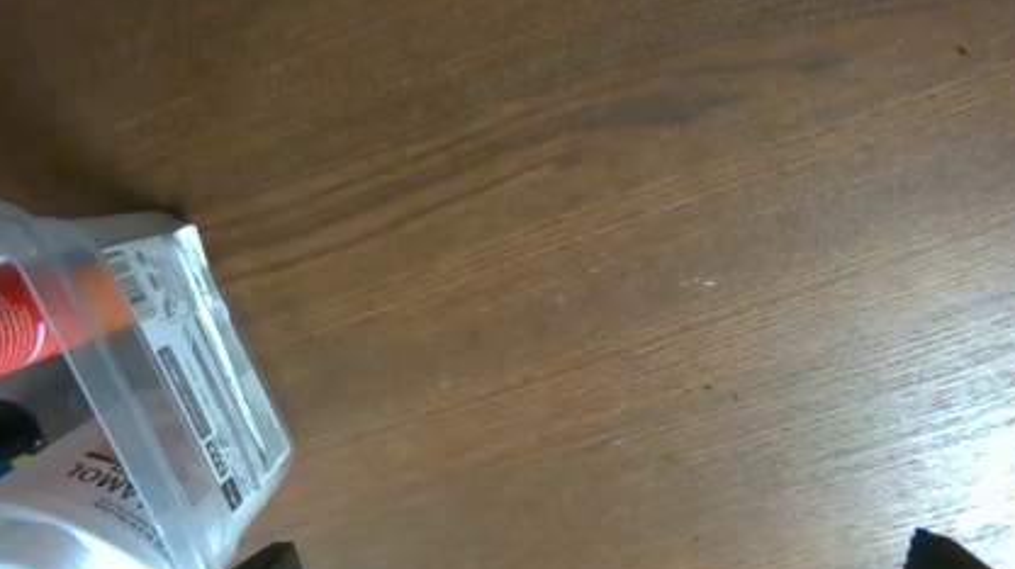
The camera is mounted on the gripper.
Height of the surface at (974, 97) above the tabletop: 0.0 cm
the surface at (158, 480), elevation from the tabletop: 9.5 cm
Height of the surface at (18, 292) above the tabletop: 9.9 cm
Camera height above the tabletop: 29.1 cm
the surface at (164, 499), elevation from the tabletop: 9.4 cm
